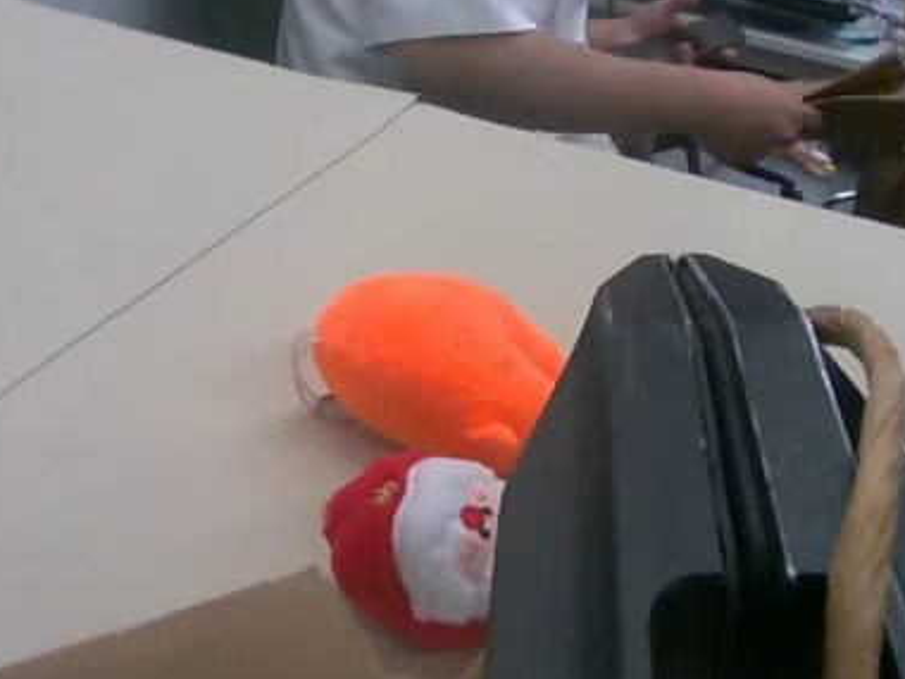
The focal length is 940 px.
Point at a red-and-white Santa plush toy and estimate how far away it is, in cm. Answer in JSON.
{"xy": [413, 530], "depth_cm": 26.4}
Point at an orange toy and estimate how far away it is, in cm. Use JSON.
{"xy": [427, 358], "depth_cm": 33.5}
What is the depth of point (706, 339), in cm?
7.2
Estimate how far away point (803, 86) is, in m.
0.86
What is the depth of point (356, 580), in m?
0.27
